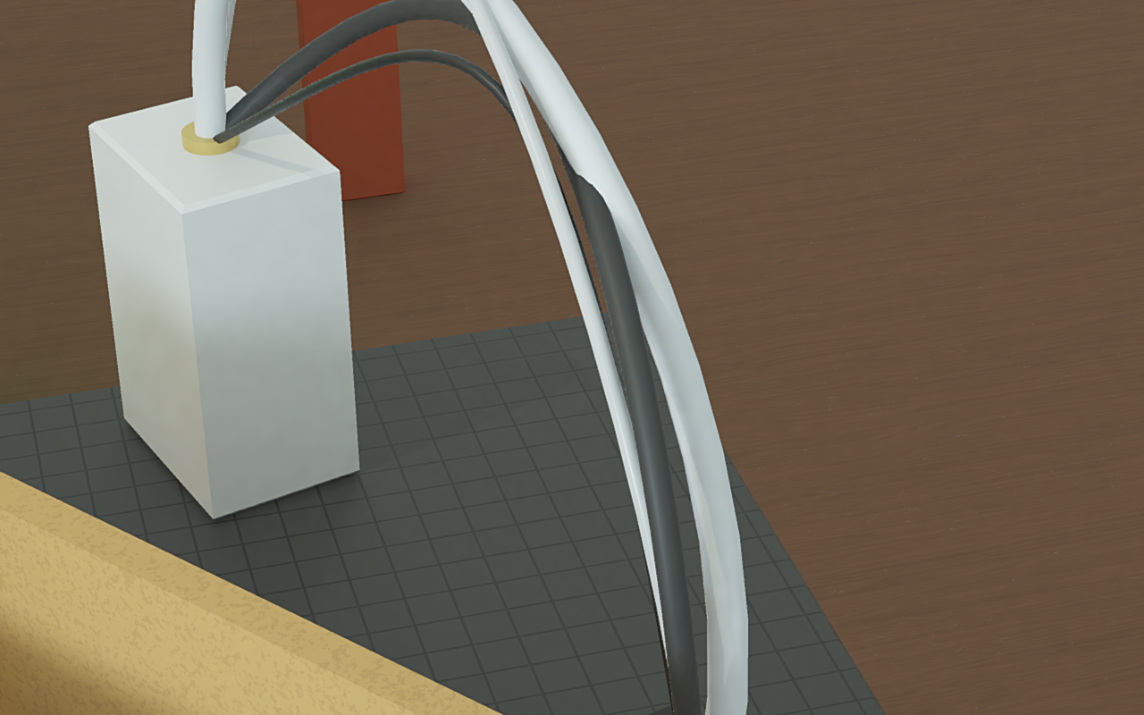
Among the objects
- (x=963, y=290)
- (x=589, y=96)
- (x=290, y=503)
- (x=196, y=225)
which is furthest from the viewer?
(x=589, y=96)

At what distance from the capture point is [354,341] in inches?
104.85

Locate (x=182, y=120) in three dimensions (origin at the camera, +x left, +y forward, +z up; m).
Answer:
(0.142, 0.937, 0.087)

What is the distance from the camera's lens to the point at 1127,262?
278.7 cm

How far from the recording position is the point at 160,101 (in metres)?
3.174

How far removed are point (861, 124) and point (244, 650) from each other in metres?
2.464

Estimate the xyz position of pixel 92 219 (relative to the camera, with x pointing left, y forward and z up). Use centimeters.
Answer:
(54.4, 290.6, 15.7)

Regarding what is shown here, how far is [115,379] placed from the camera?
2.605m

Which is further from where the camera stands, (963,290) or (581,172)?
(963,290)

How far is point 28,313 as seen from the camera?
2.724 meters

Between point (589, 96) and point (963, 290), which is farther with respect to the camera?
point (589, 96)

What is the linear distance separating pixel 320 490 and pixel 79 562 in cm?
24.0

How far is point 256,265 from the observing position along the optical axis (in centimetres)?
90.3

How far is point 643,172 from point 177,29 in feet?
2.425

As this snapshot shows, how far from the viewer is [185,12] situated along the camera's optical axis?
3.411 meters

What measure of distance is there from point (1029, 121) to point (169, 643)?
2.496 m

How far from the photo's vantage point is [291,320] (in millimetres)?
922

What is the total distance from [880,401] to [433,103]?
2.803 ft

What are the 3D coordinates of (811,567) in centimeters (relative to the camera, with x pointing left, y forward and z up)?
(-21.6, 230.8, -18.9)

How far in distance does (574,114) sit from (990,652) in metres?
1.555

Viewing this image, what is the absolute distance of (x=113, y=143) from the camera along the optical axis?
923mm

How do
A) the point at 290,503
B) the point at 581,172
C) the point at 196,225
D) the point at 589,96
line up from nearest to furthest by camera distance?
the point at 581,172 < the point at 196,225 < the point at 290,503 < the point at 589,96

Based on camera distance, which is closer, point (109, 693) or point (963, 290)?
point (109, 693)
